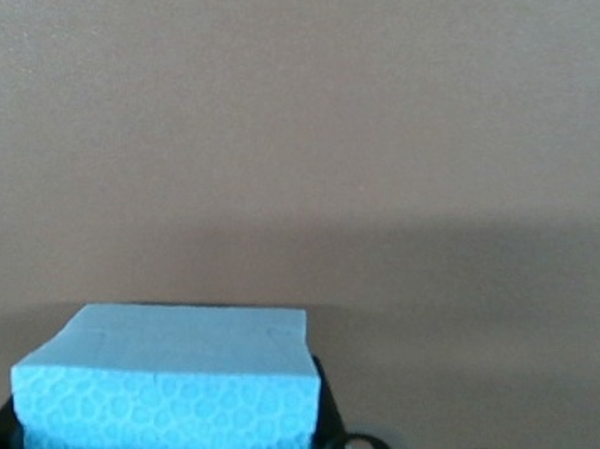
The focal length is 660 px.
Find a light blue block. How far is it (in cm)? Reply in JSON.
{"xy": [168, 417], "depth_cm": 12.7}
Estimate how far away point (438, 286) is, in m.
0.196
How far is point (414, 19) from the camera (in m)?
0.195
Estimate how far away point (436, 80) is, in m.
0.195
